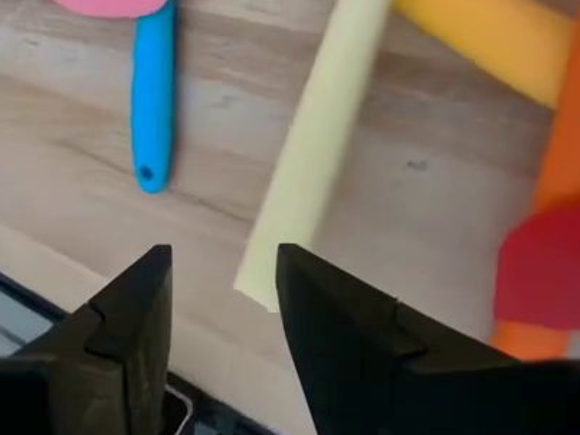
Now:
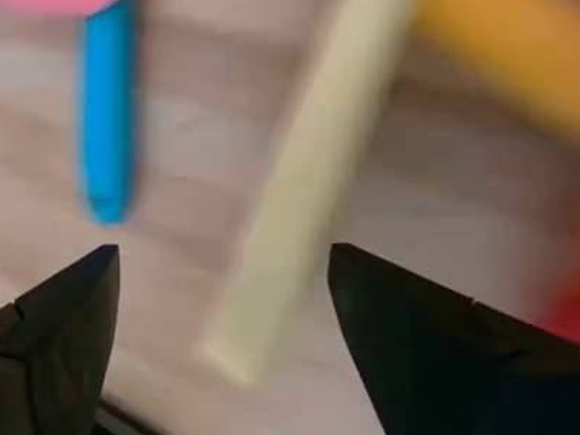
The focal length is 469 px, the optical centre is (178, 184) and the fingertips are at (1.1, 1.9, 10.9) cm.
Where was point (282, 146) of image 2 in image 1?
[292, 126]
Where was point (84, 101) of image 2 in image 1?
[134, 88]
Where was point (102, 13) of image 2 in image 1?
[150, 16]
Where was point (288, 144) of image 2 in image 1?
[295, 125]
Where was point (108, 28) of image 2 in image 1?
[155, 25]
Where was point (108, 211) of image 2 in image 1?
[152, 183]
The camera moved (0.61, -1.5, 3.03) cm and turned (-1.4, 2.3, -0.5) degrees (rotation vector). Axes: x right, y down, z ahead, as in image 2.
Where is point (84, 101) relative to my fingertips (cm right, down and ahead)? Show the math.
Same point in image 1: (134, 88)
Lens distortion: small
With the camera's turn undone = (134, 88) rotated by (1.4, -2.3, 0.5) degrees = (116, 75)
Shift in x = 116 − 84 = 32 px
Pixels from centre = 116 − 178 = -62 px
Depth = (focal length × move right − pixels from centre × move ahead) ÷ shift = (469 × 0.61 − (-62) × 3.03) ÷ 32 = (286.09 − (-187.86)) ÷ 32 = 473.95 ÷ 32 = 14.8 cm
Right of the camera = (x − centre x) × depth ÷ focal length = (84 − 178) × 14.8 ÷ 469 = -3.0 cm
Down from the camera = (y − centre y) × depth ÷ focal length = (101 − 184) × 14.8 ÷ 469 = -2.6 cm
From the fingertips = (right, down, depth) − fingertips = (-3.0, -2.6, 14.8) − (1.1, 1.9, 10.9) = (-4.1, -4.5, 3.9) cm
Would the fingertips close on that exact spot? no
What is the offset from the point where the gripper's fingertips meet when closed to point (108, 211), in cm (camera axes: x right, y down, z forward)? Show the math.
Same point in image 1: (152, 183)
Lens distortion: small
With the camera's turn undone = (152, 183) rotated by (1.4, -2.3, 0.5) degrees = (133, 171)
Shift in y = 171 − 211 = -40 px
Pixels from centre = 171 − 184 = -13 px
Depth = (focal length × move down − pixels from centre × move ahead) ÷ shift = (469 × (-1.5) − (-13) × 3.03) ÷ (-40) = (-703.5 − (-39.39)) ÷ (-40) = -664.11 ÷ (-40) = 16.6 cm
Right of the camera = (x − centre x) × depth ÷ focal length = (108 − 178) × 16.6 ÷ 469 = -2.5 cm
Down from the camera = (y − centre y) × depth ÷ focal length = (211 − 184) × 16.6 ÷ 469 = 1.0 cm
From the fingertips = (right, down, depth) − fingertips = (-2.5, 1.0, 16.6) − (1.1, 1.9, 10.9) = (-3.6, -0.9, 5.7) cm
Would the fingertips close on that exact spot? no
